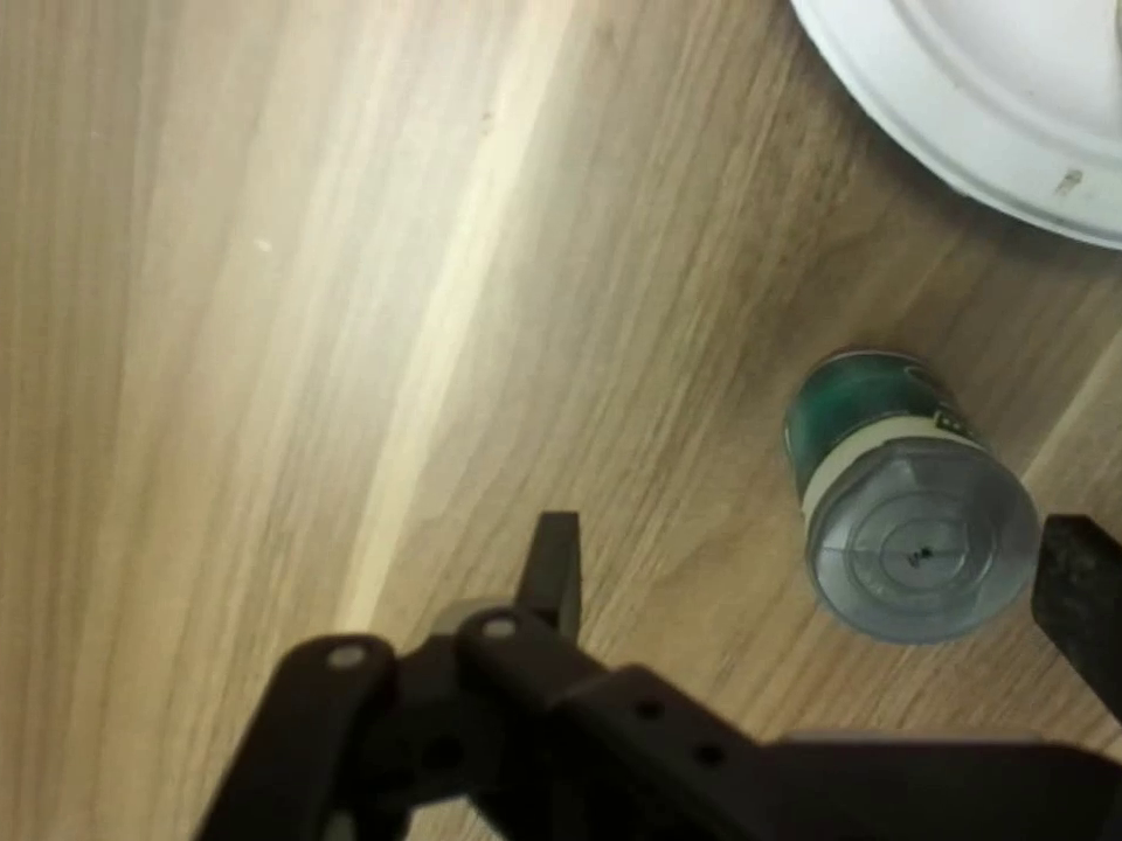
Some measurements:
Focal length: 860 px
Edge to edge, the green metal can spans 42 millimeters.
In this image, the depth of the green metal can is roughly 165 millimeters.
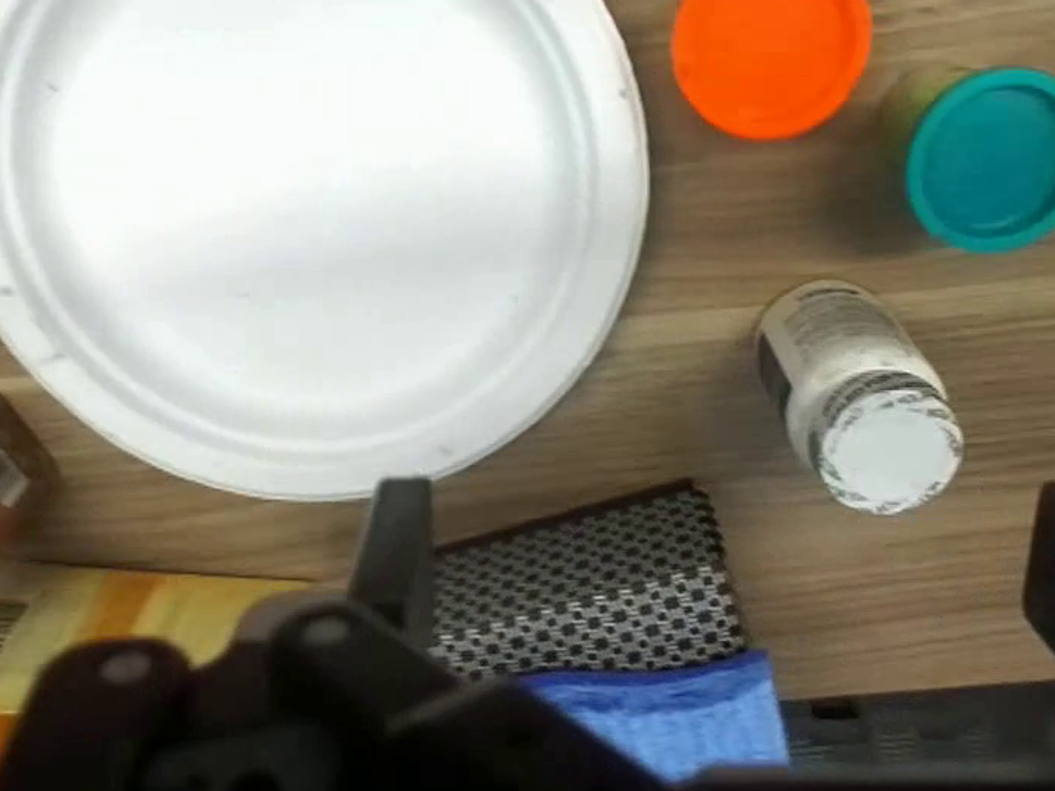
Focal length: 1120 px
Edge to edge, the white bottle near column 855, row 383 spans 44 millimeters.
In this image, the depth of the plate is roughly 357 millimeters.
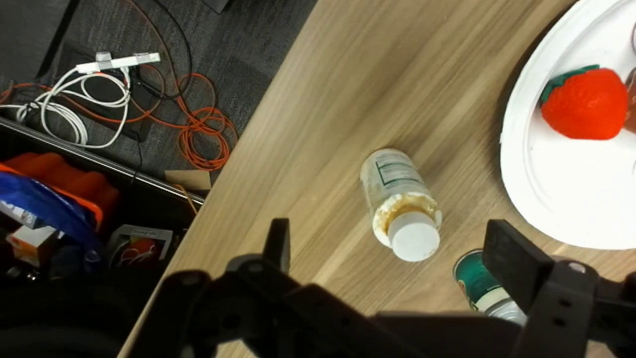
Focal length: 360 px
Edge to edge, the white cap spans 26 millimeters.
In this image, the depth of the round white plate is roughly 286 millimeters.
